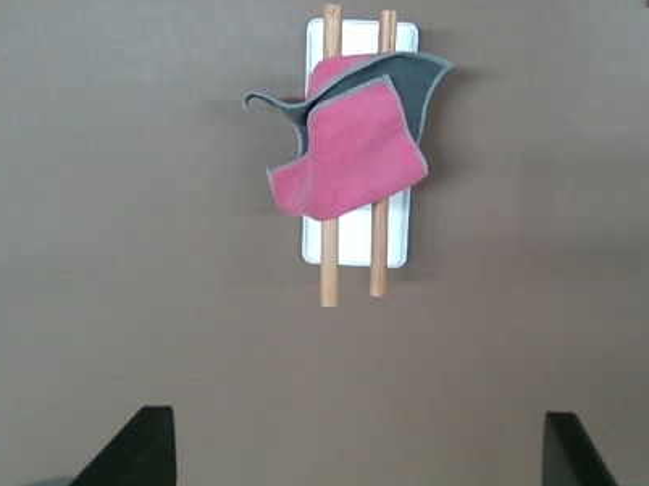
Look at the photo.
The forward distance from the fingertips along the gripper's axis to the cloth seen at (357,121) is 34.2 cm.
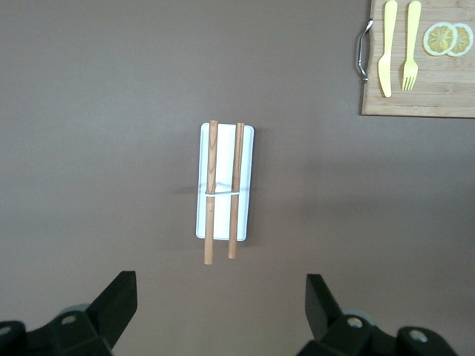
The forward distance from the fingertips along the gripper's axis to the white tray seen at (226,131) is 40.4 cm.
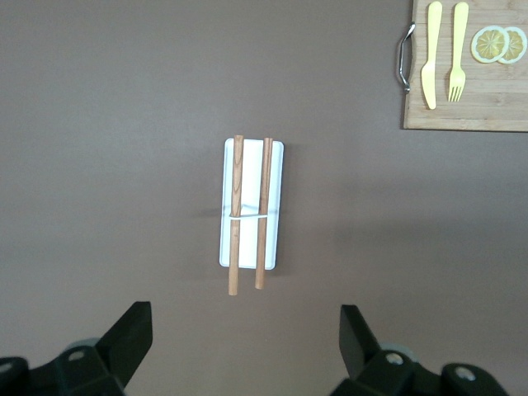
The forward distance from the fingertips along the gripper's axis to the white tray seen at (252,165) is 41.2 cm.
